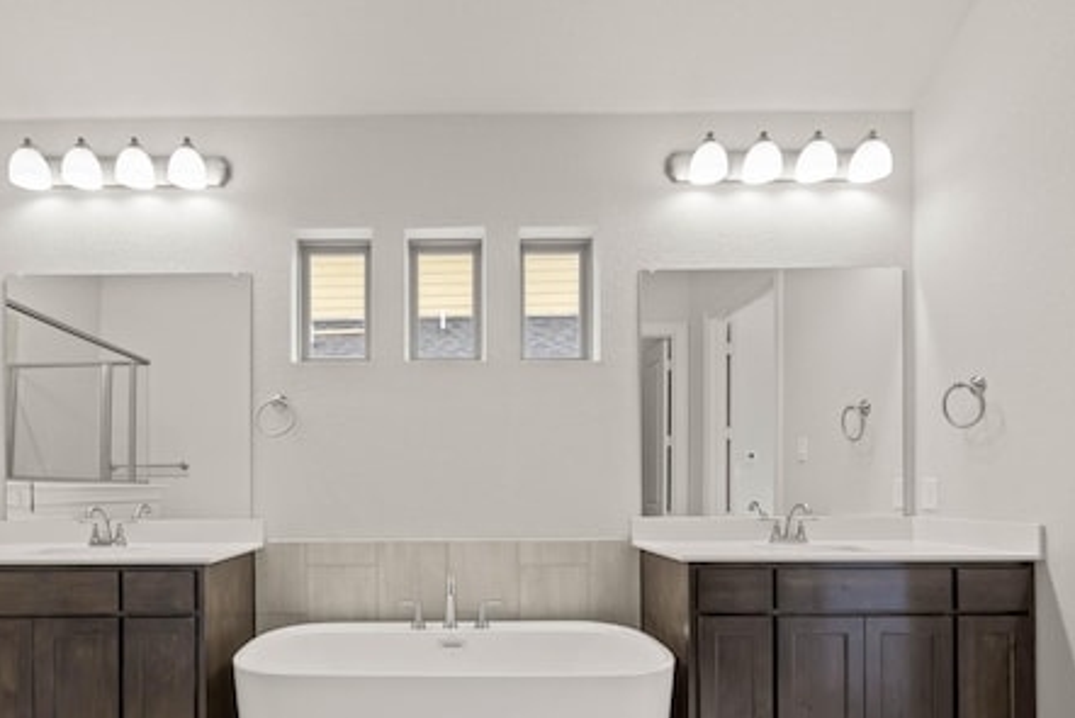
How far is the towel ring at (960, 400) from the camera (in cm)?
290.4
